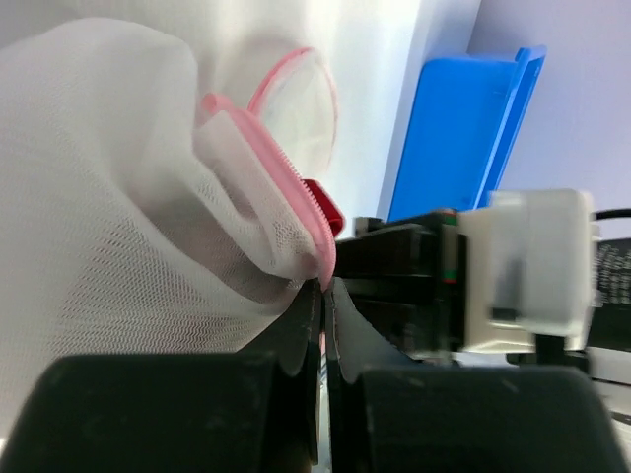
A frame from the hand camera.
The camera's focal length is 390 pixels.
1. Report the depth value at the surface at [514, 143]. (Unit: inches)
29.1 inches.
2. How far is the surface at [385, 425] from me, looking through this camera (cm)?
3.1 centimeters.
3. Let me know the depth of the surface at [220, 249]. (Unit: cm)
13.8 centimeters.
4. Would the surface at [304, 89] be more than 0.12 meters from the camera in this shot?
Yep.
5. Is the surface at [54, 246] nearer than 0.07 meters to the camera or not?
Nope.
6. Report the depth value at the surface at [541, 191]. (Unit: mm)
108 millimeters.
